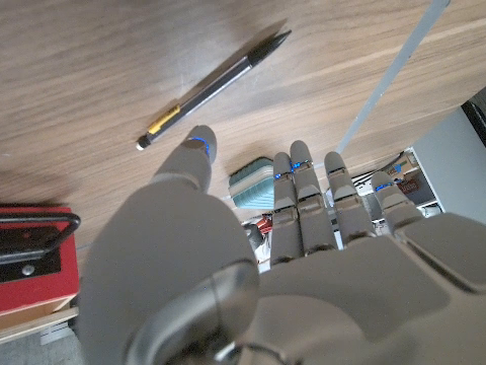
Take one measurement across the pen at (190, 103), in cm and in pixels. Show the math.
True span ≈ 14.2 cm
Edge pixels: (137, 143), (287, 31)
Apparent span = √((287 − 137)² + (143 − 31)²) = 187 px
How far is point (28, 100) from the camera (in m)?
0.133
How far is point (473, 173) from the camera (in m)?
1.363
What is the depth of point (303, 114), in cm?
24.2
